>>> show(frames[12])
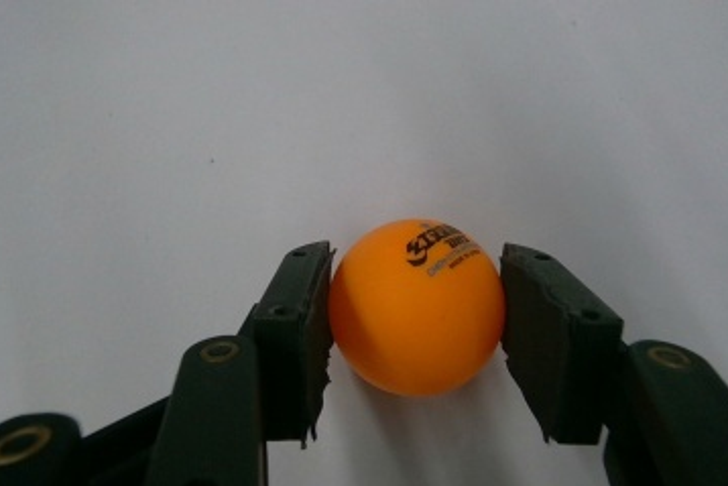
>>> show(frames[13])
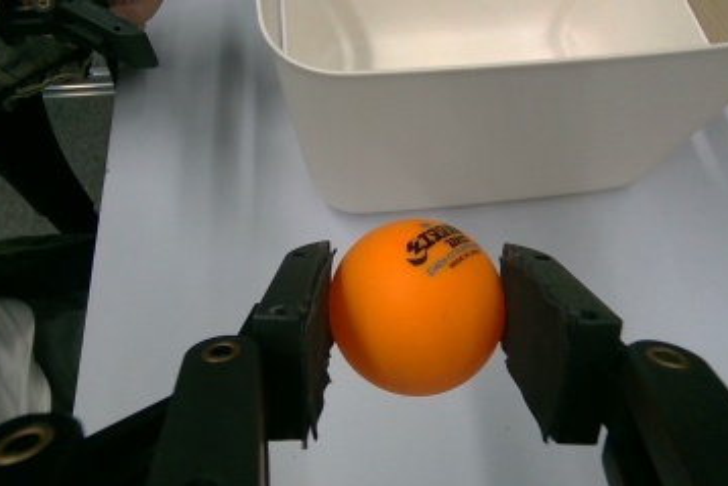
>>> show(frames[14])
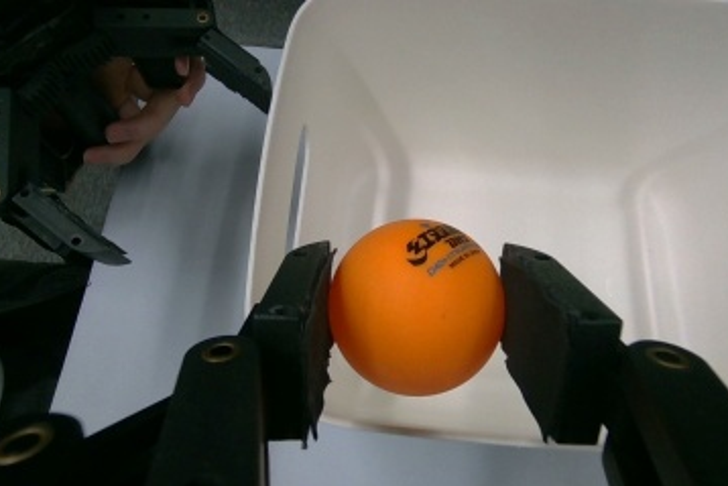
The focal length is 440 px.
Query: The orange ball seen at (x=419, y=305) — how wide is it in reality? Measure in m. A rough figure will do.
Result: 0.03
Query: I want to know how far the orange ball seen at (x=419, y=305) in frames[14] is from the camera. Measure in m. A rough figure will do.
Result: 0.07
